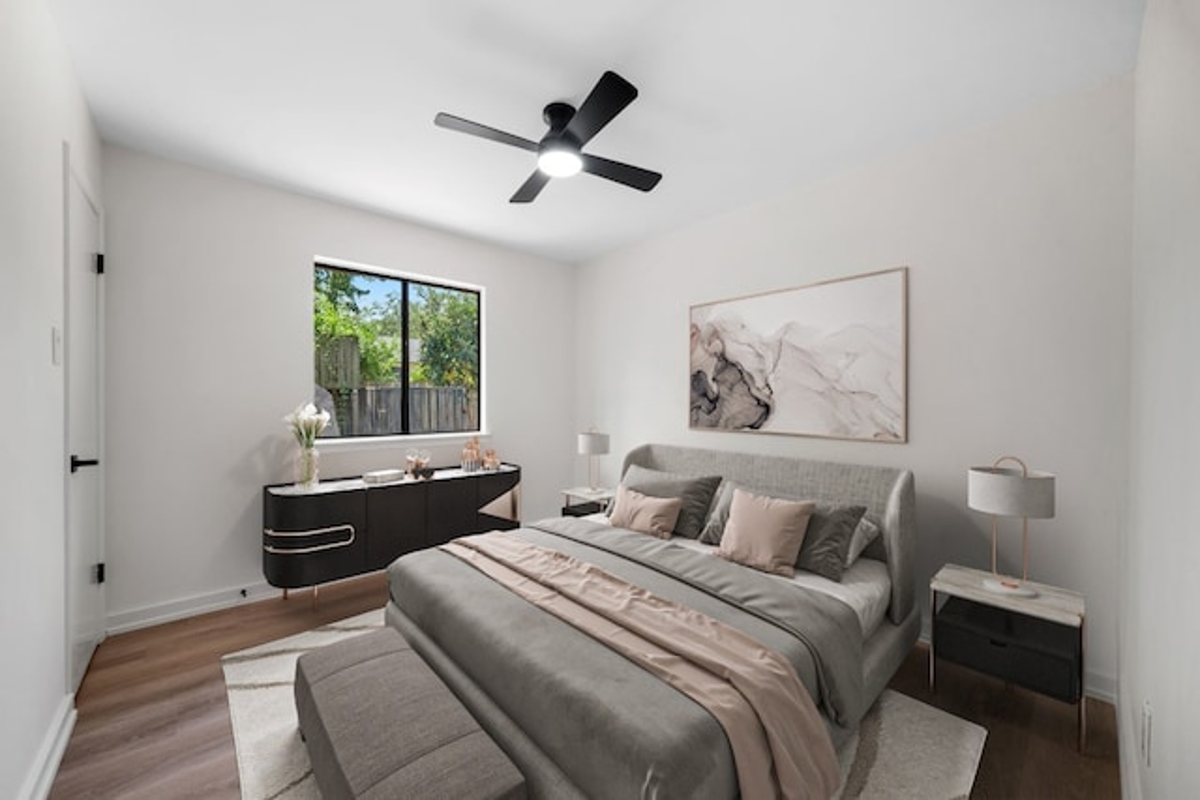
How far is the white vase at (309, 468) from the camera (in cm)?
343.9
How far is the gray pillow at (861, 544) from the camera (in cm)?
267.8
